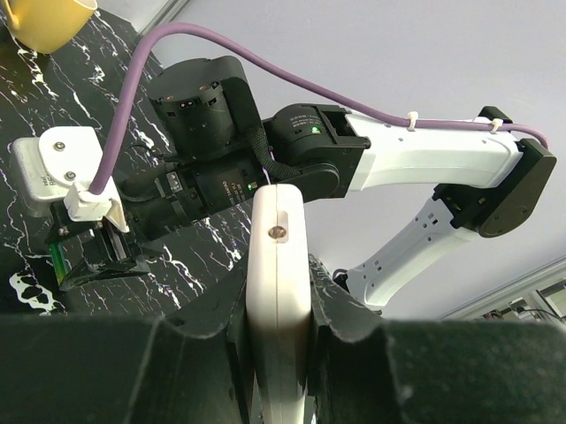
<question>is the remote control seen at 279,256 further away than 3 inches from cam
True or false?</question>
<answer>true</answer>
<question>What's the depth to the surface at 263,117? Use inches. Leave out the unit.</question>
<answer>33.8</answer>
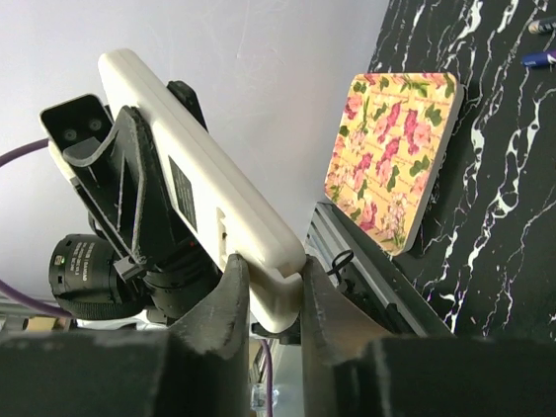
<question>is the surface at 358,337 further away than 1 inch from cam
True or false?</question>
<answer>true</answer>
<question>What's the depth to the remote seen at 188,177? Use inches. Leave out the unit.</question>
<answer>5.7</answer>
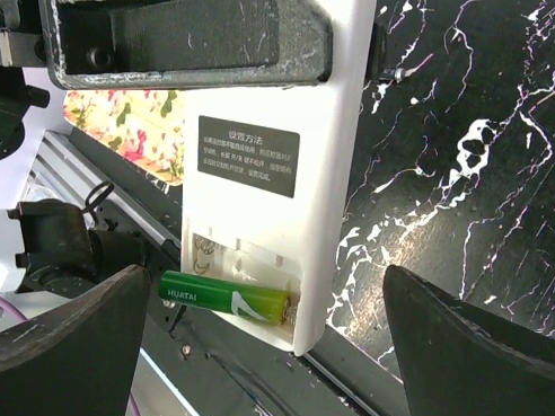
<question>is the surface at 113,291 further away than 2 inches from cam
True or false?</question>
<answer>true</answer>
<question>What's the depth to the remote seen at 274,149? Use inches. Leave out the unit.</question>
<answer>4.6</answer>
